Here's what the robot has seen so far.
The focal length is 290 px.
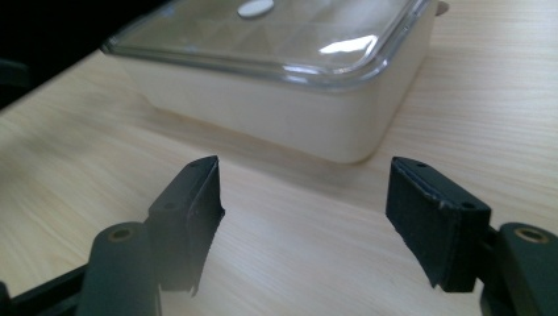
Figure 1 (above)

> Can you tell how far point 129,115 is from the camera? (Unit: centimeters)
approx. 35.4 cm
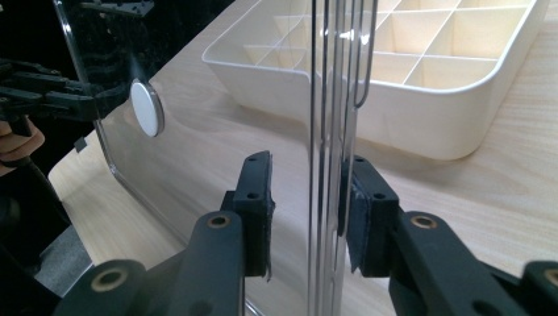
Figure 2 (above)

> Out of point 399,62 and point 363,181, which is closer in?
point 363,181
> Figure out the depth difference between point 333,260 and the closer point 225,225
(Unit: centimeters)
approx. 2.9 cm
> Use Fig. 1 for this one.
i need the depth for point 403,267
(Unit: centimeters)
approx. 16.2 cm
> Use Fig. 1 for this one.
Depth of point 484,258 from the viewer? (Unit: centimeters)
approx. 6.7 cm
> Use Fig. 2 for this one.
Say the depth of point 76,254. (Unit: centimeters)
approx. 133.6 cm
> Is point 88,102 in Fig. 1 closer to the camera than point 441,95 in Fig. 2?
nope
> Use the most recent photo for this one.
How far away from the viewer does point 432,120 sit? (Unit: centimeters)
approx. 18.3 cm
